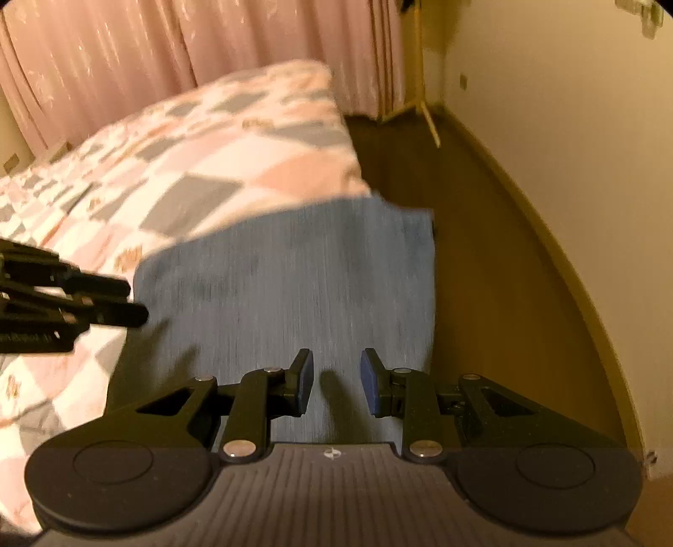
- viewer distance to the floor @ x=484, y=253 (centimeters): 103.4
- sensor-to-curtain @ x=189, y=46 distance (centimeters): 120.3
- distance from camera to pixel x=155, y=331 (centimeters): 20.9
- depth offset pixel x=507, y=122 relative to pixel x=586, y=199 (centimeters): 29.5
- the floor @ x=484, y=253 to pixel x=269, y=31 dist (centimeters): 150.0
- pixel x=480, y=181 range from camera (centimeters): 125.9
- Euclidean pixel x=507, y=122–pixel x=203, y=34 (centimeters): 156.0
